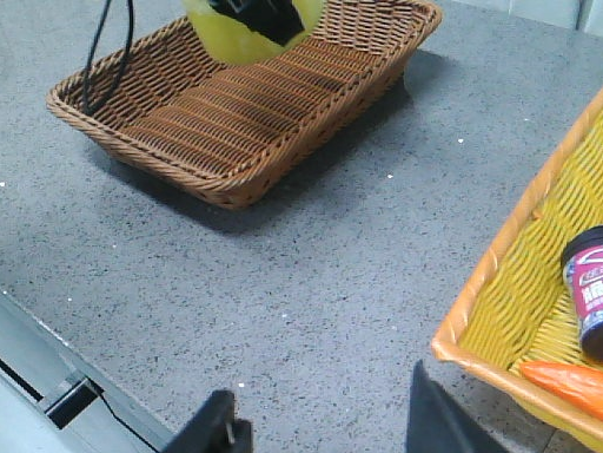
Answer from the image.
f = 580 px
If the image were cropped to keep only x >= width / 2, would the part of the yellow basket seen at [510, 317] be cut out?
no
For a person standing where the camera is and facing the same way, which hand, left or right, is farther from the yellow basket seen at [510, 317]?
left
